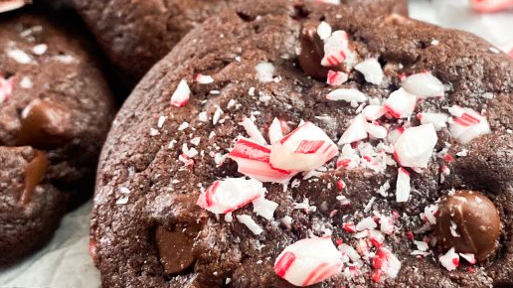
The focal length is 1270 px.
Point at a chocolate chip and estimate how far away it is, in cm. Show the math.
Position in the image: (468, 223)
Edges: (446, 196), (491, 253)
Size in pixels = √((491 - 446)² + (253 - 196)²) = 73 px
Actual size ≈ 1.1 cm
Depth = focal length × actual size / size in pixels = 1270 × 1.1 / 73 = 19.1 cm
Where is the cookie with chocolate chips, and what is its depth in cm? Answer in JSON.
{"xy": [340, 209], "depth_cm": 20.1}
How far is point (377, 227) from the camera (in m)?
0.20
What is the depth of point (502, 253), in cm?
20.2
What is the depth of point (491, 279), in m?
0.20
